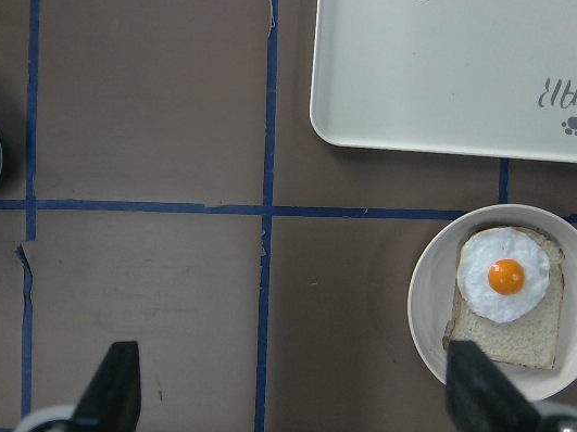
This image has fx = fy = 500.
[INFO] jaw tip to the egg-topped slice at (503, 268) distance: 398 mm.
[INFO] the plate at (431, 290) distance (gripper tips): 390 mm.
[INFO] depth to the bread: 497 mm.
